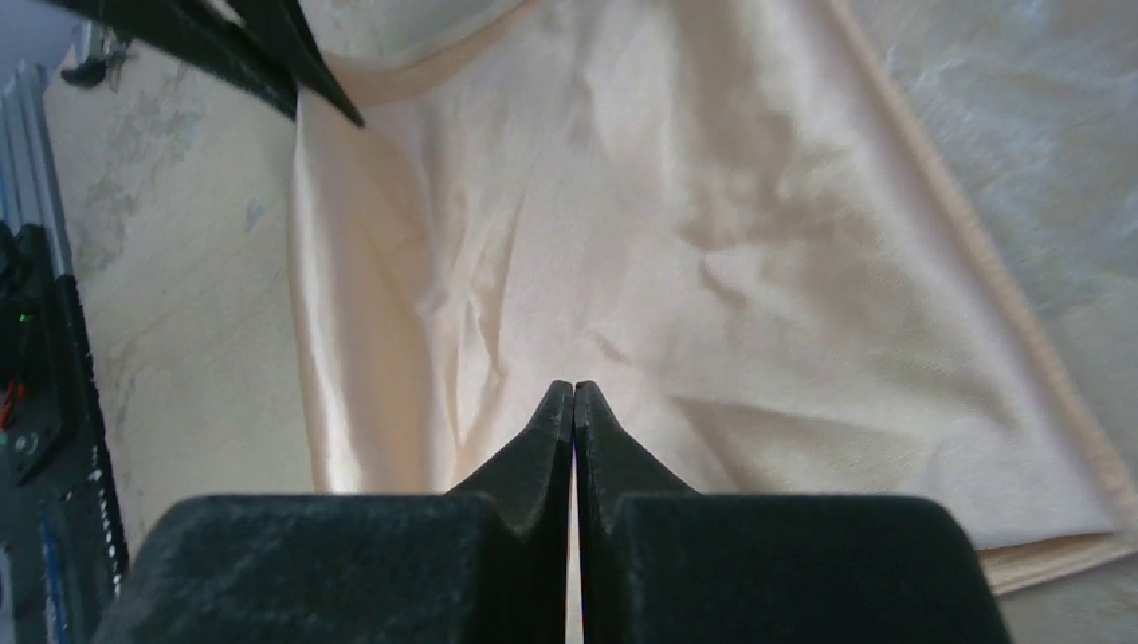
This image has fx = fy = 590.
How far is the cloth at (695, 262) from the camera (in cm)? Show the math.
True size ≈ 23.4 cm
Endpoints: (293, 203), (1029, 312)
Size in pixels = sqrt((1029 - 293)^2 + (312 - 203)^2) = 744 px
Distance = focal length * true size / size in pixels = 590 * 23.4 / 744 = 18.6 cm
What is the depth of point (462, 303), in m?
0.23
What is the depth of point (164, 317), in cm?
34.9
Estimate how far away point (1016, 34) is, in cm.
15.4
